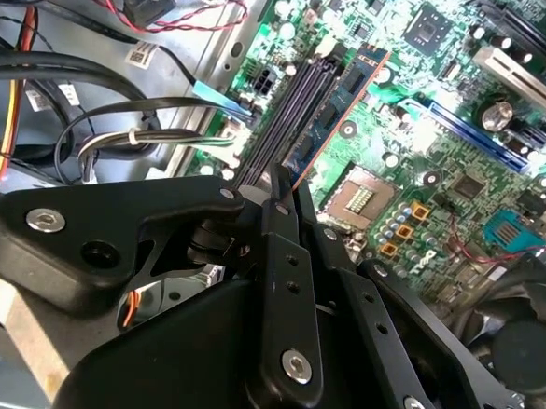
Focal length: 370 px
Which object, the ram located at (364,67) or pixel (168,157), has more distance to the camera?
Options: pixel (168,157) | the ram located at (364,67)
pixel (168,157)

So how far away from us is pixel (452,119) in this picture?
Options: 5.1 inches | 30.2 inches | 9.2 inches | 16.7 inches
9.2 inches

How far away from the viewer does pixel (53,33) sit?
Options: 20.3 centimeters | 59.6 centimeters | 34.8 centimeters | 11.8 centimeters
20.3 centimeters

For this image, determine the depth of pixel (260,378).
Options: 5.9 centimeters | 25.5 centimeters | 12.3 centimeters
5.9 centimeters

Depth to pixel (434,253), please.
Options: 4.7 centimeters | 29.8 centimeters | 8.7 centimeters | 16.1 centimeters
29.8 centimeters

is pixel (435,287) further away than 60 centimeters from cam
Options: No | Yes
No

